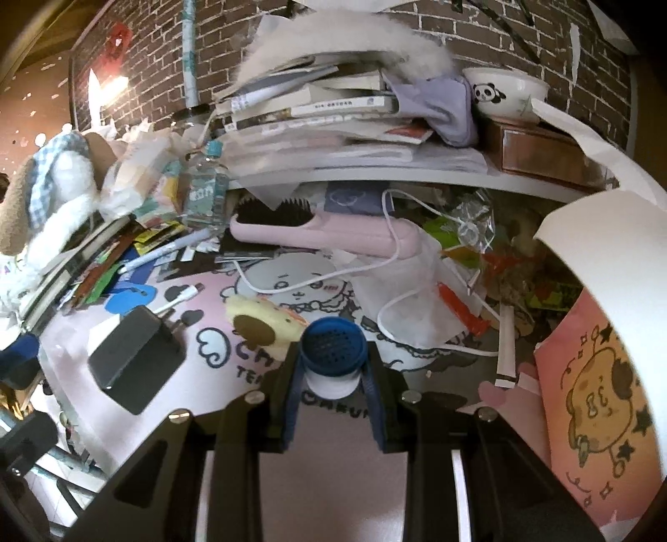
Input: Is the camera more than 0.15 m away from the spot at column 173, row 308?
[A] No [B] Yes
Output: B
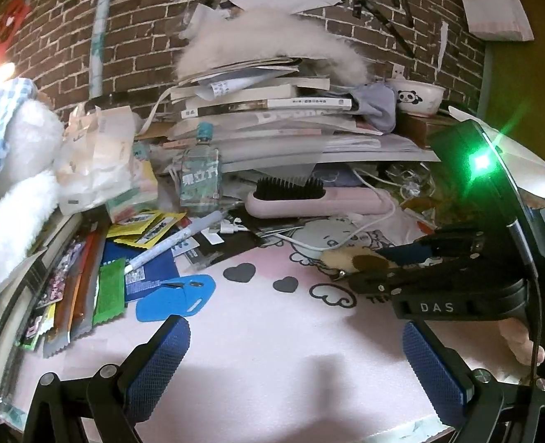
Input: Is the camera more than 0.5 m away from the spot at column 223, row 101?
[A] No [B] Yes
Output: A
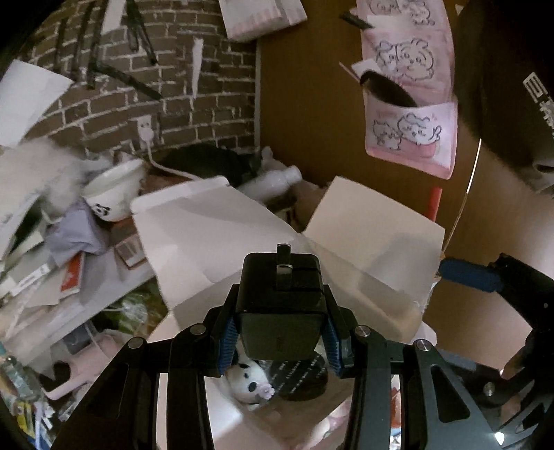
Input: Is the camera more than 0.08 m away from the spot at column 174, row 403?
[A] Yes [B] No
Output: B
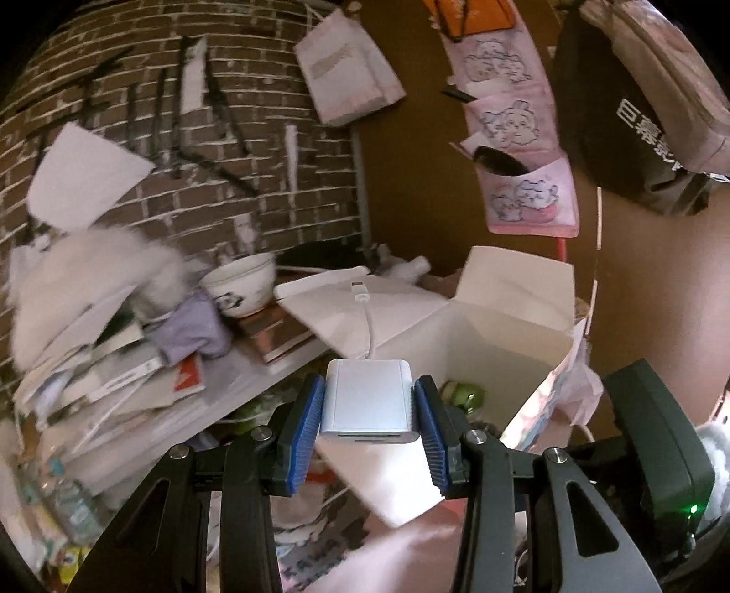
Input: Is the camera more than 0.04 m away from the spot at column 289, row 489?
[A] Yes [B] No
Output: A
